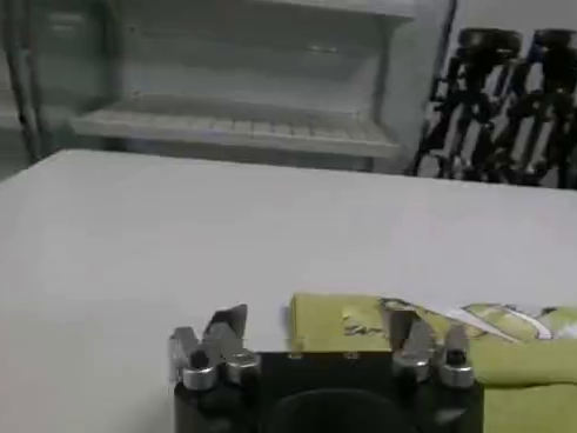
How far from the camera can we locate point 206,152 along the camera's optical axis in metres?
1.405

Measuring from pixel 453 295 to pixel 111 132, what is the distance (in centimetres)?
98.3

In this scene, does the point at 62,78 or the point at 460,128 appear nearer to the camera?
the point at 62,78

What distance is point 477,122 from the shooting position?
3.734 feet

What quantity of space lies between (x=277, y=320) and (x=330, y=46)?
1.219 m

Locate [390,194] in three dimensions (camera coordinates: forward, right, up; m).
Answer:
(0.571, 0.150, 0.032)

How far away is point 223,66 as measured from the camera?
133.2 cm

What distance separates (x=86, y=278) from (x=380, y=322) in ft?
0.809

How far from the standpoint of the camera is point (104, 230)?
40.5cm

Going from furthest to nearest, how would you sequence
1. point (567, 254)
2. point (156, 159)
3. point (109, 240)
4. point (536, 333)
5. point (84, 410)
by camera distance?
point (156, 159)
point (567, 254)
point (109, 240)
point (536, 333)
point (84, 410)

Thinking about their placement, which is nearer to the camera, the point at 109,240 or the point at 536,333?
the point at 536,333

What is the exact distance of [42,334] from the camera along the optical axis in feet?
0.877

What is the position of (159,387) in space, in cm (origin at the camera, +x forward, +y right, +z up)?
(23.8, -8.0, -10.6)

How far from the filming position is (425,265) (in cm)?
40.4

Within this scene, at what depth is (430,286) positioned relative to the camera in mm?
368

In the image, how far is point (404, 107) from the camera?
42.59 inches

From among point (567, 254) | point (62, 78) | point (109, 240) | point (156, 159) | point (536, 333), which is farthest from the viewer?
point (62, 78)

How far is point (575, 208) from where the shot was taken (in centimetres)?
59.7

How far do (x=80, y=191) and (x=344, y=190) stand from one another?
13.92 inches

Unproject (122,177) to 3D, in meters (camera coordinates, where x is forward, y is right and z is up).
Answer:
(0.535, -0.228, 0.054)

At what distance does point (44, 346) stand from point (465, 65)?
130.3 centimetres

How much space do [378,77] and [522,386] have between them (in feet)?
4.089

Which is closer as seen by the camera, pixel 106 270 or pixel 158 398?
pixel 158 398
